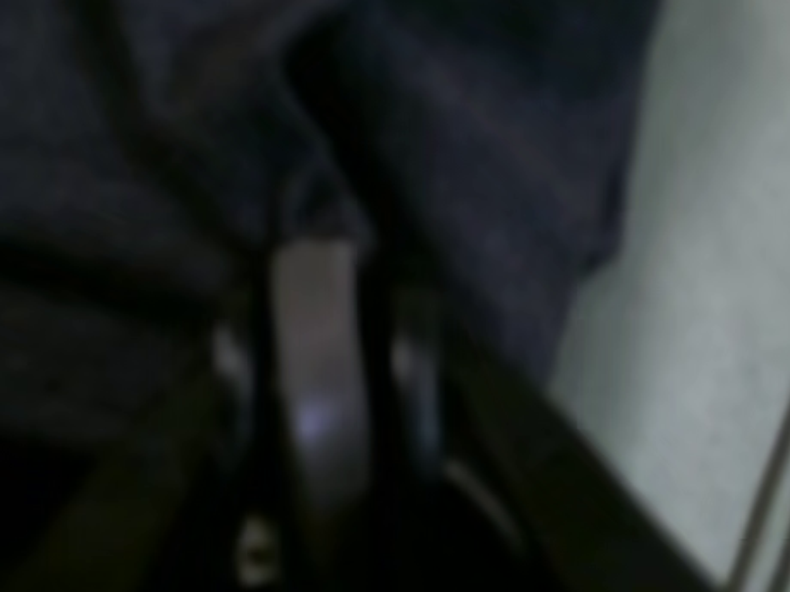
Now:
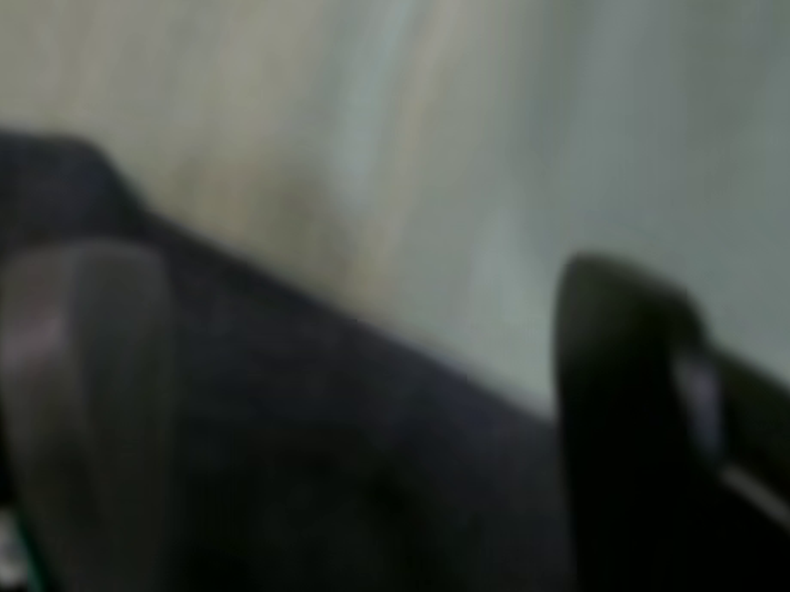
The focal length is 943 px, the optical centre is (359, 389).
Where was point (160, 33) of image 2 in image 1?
out of view
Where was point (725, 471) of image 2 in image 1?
on the gripper
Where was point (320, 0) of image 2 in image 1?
out of view
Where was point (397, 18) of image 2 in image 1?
out of view
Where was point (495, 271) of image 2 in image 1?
out of view
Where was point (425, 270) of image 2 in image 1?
out of view
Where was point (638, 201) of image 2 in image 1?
out of view
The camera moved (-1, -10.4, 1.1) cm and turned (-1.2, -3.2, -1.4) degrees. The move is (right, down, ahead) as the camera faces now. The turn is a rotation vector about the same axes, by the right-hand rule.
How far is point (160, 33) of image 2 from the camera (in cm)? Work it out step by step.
Match in image 1: out of view, so can't triangulate
Depth by eye ≈ 15.4 cm
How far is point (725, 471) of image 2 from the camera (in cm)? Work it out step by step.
Match in image 1: it moves with the camera, so can't triangulate
Depth by eye ≈ 7.7 cm
